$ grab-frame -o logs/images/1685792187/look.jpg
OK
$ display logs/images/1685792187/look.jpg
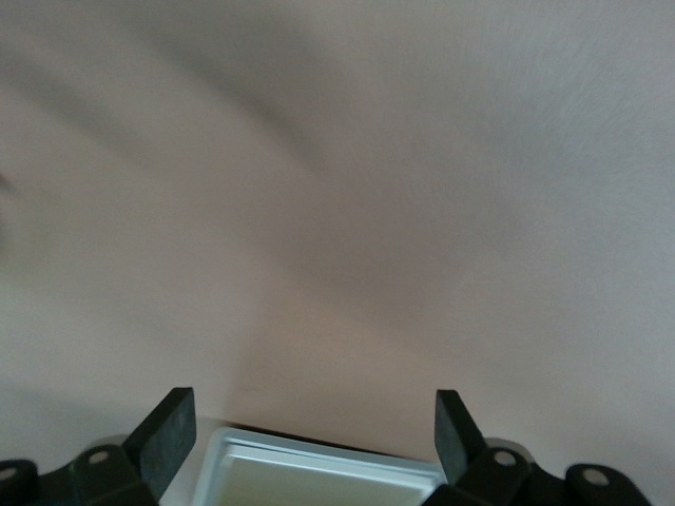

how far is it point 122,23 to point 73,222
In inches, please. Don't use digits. Six inches
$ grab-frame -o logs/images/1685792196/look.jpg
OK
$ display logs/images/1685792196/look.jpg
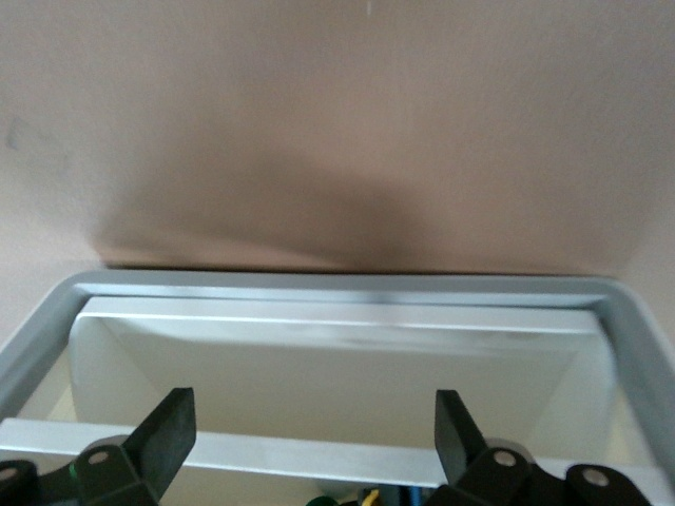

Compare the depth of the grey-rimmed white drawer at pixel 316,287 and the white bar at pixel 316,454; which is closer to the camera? The white bar
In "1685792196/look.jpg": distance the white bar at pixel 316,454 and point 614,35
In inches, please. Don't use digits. Six inches
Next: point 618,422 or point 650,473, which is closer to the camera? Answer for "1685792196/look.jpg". Point 650,473
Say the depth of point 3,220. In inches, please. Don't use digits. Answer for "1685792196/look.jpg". Eight inches
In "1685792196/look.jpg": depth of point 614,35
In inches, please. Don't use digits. Five inches
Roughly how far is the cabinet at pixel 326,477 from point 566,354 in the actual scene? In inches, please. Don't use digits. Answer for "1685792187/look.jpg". Twelve inches
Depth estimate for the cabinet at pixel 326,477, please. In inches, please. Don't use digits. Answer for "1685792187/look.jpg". Nineteen inches
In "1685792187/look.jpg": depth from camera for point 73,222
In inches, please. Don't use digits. Eleven inches
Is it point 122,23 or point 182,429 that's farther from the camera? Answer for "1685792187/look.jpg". Point 122,23
